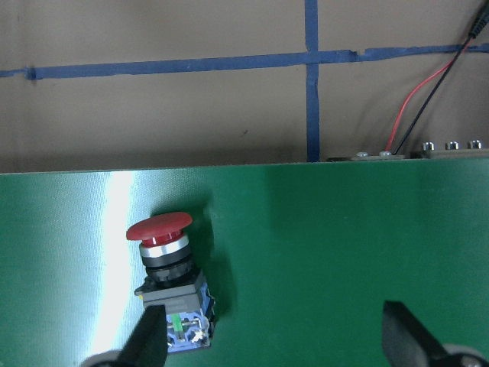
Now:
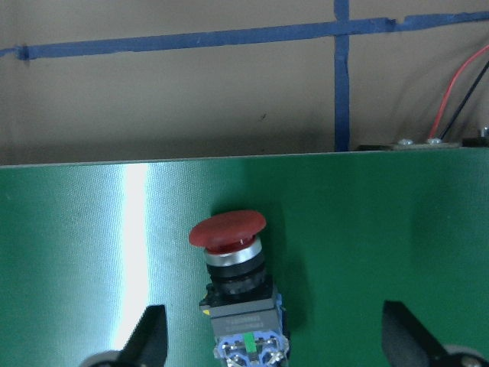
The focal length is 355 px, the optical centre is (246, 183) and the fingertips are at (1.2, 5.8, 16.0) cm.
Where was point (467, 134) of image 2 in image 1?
[416, 149]
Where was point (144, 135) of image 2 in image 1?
[138, 147]
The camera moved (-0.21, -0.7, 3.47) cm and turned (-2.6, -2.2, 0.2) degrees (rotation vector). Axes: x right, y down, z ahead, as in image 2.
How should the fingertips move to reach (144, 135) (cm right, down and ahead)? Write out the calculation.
Same point in image 1: (138, 147)
Lens distortion: small
Without the rotation = (138, 147) rotated by (2.6, 2.2, -0.2) degrees = (152, 131)
Parallax in x = 152 - 144 = 8 px, too small to triangulate
Depth: about 26.7 cm
Right of the camera = (x - centre x) * depth / focal length = (144 - 246) * 26.7 / 355 = -7.7 cm
Down from the camera = (y - centre y) * depth / focal length = (135 - 183) * 26.7 / 355 = -3.6 cm
Offset = (right, down, depth) - fingertips = (-7.7, -3.6, 26.7) - (1.2, 5.8, 16.0) = (-8.9, -9.4, 10.7) cm
Between the fingers? no
